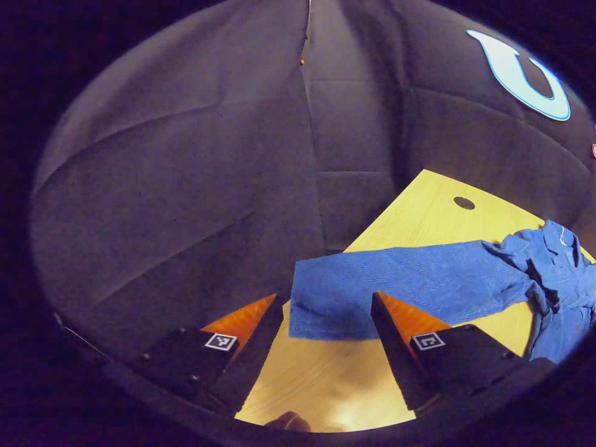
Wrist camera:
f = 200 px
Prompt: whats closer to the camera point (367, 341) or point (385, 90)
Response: point (367, 341)

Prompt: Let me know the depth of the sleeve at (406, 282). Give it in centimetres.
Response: 21.6

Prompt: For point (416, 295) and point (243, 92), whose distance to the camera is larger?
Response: point (243, 92)

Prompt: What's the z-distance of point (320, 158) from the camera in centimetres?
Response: 60.1

